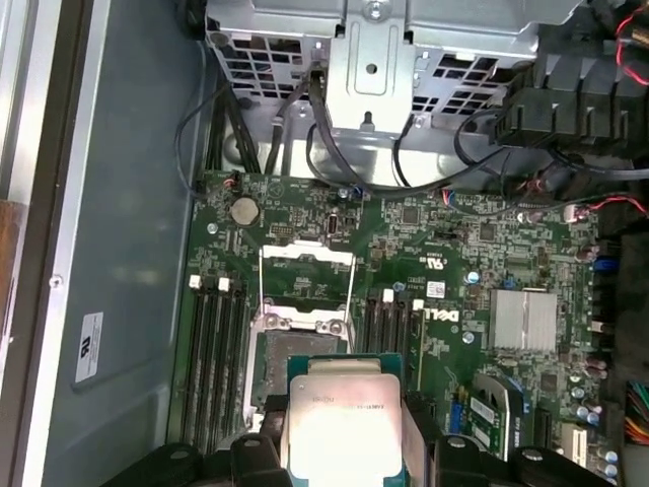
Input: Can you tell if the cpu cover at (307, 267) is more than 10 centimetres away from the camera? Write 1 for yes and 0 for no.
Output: 1
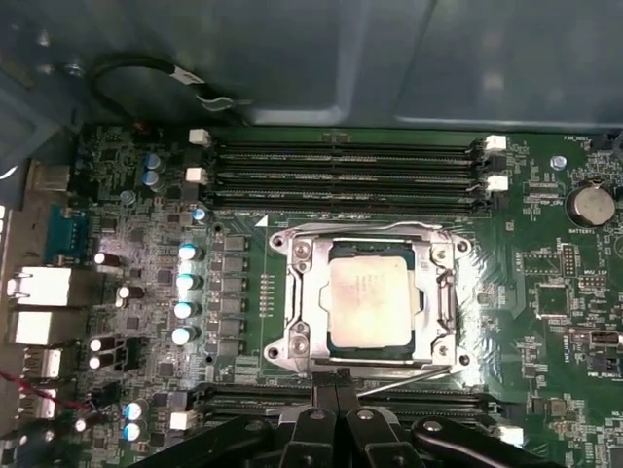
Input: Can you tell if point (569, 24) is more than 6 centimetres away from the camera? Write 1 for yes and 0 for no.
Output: 1
